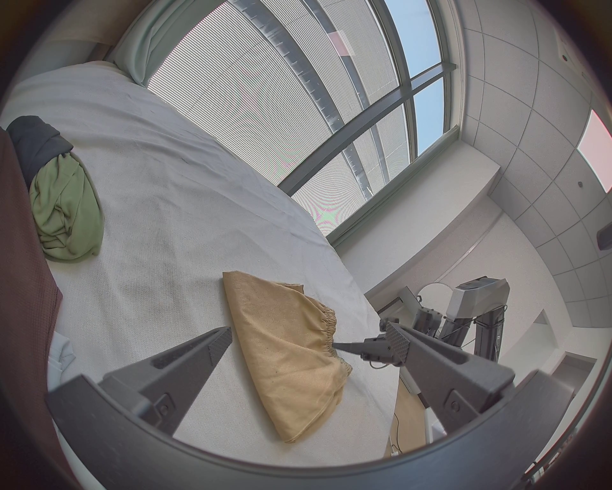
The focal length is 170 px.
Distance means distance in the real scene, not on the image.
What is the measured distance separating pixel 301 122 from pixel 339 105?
380 millimetres

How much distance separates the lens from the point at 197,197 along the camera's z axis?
327 millimetres

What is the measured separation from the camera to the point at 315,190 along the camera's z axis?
5.272 feet

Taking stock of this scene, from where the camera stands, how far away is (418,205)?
71.59 inches

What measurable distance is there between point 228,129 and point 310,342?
1.241 m

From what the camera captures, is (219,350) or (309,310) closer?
(219,350)

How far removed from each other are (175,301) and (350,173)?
1791mm

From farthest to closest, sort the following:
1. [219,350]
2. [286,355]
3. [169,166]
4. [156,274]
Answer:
[169,166] → [286,355] → [156,274] → [219,350]

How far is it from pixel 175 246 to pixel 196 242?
44mm

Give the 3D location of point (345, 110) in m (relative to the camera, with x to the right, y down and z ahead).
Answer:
(0.344, -1.162, 1.162)

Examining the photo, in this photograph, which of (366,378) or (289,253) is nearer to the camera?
(366,378)

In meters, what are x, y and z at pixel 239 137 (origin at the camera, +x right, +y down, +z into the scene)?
(-0.463, -0.747, 0.978)

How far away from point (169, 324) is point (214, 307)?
0.224ft

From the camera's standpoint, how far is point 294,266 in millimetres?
512

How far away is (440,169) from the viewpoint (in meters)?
1.725

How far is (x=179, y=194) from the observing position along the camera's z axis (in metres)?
0.279

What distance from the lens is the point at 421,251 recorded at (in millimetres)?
1807

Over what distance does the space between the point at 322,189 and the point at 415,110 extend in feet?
4.726

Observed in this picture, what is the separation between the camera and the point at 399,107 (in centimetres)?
124.3

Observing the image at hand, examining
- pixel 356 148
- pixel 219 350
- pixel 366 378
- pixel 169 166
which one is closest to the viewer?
pixel 219 350

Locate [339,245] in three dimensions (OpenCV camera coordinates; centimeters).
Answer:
(46.0, -0.4, 220.6)

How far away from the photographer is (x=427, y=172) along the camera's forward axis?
1.808 meters
